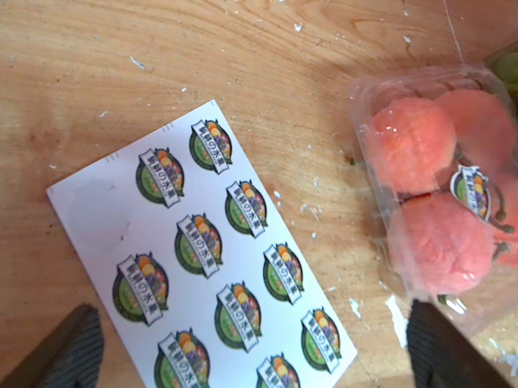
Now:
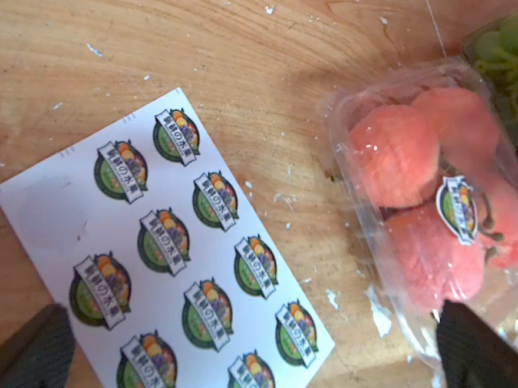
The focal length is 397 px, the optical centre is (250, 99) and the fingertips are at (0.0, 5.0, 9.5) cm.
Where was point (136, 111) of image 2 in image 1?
[174, 121]
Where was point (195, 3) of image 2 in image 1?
[229, 20]
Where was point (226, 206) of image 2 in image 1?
[256, 214]
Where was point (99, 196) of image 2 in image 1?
[140, 200]
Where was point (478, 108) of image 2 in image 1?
[498, 110]
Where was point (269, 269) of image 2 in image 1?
[295, 276]
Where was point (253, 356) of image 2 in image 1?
[280, 358]
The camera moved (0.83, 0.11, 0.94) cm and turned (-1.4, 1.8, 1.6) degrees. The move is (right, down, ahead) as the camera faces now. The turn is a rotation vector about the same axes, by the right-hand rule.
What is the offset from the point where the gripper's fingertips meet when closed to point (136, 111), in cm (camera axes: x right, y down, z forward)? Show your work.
Same point in image 1: (174, 121)
Lens distortion: small
Without the rotation = (174, 121) rotated by (1.4, -1.8, -1.6) degrees = (162, 114)
Parallax in x = 162 - 136 = 26 px
Pixels from centre = 162 - 250 = -88 px
Depth = (focal length · move right - pixels from centre · move ahead) / parallax = (397 · 0.83 - (-88) · 0.94) / 26 = (329.51 - (-82.72)) / 26 = 412.23 / 26 = 15.9 cm
Right of the camera = (x - centre x) · depth / focal length = (136 - 250) · 15.9 / 397 = -4.6 cm
Down from the camera = (y - centre y) · depth / focal length = (111 - 99) · 15.9 / 397 = 0.5 cm
Offset = (right, down, depth) - fingertips = (-4.6, 0.5, 15.9) - (0.0, 5.0, 9.5) = (-4.6, -4.5, 6.4) cm
Between the fingers? no
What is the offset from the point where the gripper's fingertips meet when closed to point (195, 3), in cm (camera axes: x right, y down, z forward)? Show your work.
Same point in image 1: (229, 20)
Lens distortion: small
Without the rotation = (229, 20) rotated by (1.4, -1.8, -1.6) degrees = (214, 10)
Parallax in x = 214 - 195 = 19 px
Pixels from centre = 214 - 250 = -36 px
Depth = (focal length · move right - pixels from centre · move ahead) / parallax = (397 · 0.83 - (-36) · 0.94) / 19 = (329.51 - (-33.84)) / 19 = 363.35 / 19 = 19.1 cm
Right of the camera ≈ -2.6 cm
Down from the camera ≈ -4.4 cm
Offset = (right, down, depth) - fingertips = (-2.6, -4.4, 19.1) - (0.0, 5.0, 9.5) = (-2.6, -9.4, 9.6) cm
Between the fingers? no
